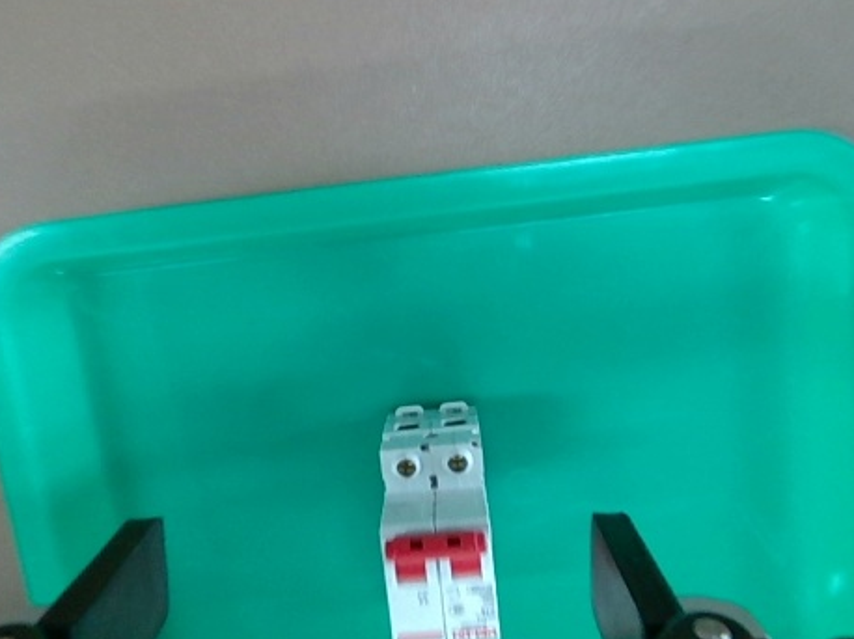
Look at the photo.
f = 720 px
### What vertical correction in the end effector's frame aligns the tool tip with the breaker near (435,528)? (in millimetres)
down: 30

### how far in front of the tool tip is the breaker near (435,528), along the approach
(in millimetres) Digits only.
60

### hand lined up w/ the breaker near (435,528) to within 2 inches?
yes

